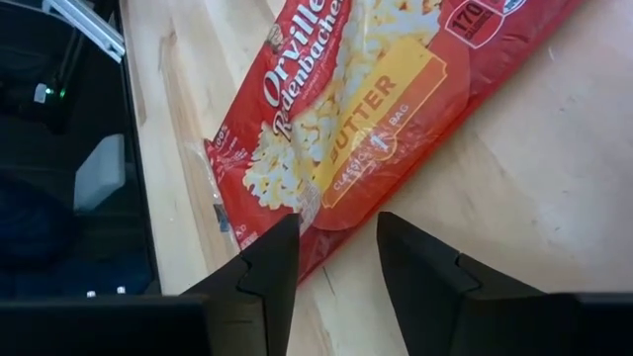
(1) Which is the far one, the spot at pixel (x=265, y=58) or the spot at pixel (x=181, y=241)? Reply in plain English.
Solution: The spot at pixel (x=181, y=241) is more distant.
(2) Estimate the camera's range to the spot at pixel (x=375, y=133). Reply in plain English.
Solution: The spot at pixel (x=375, y=133) sits about 9.6 cm away.
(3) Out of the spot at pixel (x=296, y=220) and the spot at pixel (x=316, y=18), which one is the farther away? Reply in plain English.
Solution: The spot at pixel (x=316, y=18) is deeper.
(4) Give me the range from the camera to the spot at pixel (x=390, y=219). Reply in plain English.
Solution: Close to 9.9 cm.
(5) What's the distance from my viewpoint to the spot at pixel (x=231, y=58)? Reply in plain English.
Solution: The spot at pixel (x=231, y=58) sits about 17.8 cm away.
